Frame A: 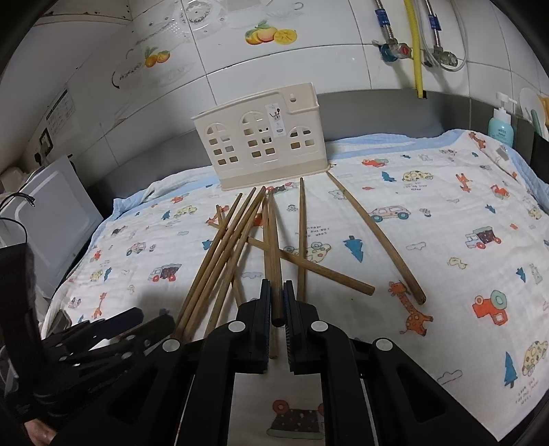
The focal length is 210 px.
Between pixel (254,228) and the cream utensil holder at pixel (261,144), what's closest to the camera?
Pixel (254,228).

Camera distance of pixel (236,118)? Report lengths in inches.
~10.7 in.

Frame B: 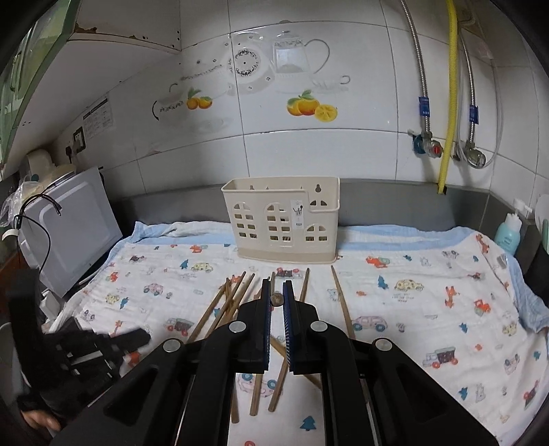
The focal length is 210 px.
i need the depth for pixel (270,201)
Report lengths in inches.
~13.0 in.

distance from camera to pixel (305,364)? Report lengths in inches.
~2.6 in.

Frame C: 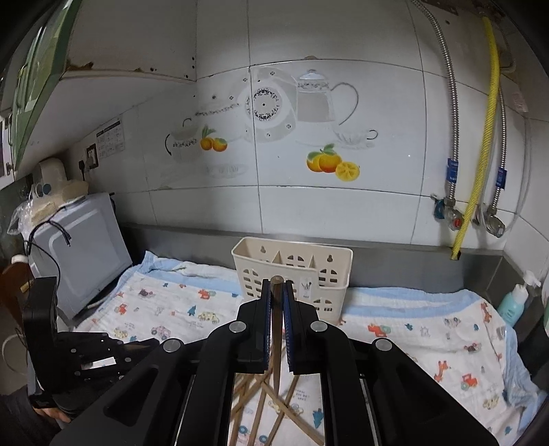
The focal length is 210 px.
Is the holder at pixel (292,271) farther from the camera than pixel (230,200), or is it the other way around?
Pixel (230,200).

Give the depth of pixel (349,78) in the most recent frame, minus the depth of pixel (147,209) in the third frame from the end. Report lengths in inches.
-5.3 in.

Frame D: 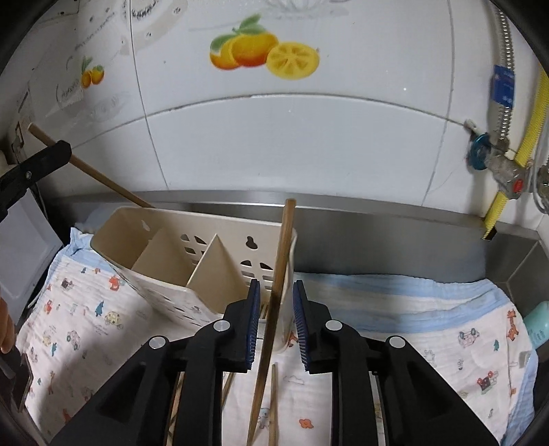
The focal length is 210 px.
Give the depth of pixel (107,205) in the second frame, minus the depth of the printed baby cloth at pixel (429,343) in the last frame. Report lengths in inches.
11.5 in.

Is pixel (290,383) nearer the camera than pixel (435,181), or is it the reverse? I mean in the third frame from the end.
Pixel (290,383).

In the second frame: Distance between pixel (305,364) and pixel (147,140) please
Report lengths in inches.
~23.6 in.

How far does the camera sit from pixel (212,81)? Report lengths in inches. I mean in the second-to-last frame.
~13.4 in.

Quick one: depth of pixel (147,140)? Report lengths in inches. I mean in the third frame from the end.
~17.8 in.

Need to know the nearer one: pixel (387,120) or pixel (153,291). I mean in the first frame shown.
Pixel (153,291).

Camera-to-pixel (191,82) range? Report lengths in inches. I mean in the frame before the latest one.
~13.4 in.

